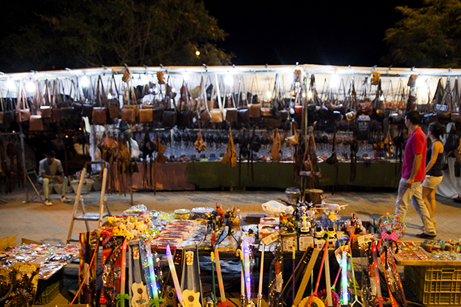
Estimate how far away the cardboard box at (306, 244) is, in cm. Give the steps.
Endpoints: (298, 243), (313, 243)
True size ≈ 15.5 cm
Size in pixels = 313 − 298 = 15 px
Focal length ≈ 330 px
Distance from the camera = focal length × true size ÷ size in pixels = 330 × 15.5 ÷ 15 = 341.0 cm
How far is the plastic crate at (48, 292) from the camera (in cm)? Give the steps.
Endpoints: (34, 303), (60, 285)
True size ≈ 35.4 cm
Size in pixels = √((60 − 34)² + (303 − 285)²) = 32 px
Distance from the camera = focal length × true size ÷ size in pixels = 330 × 35.4 ÷ 32 = 365.1 cm
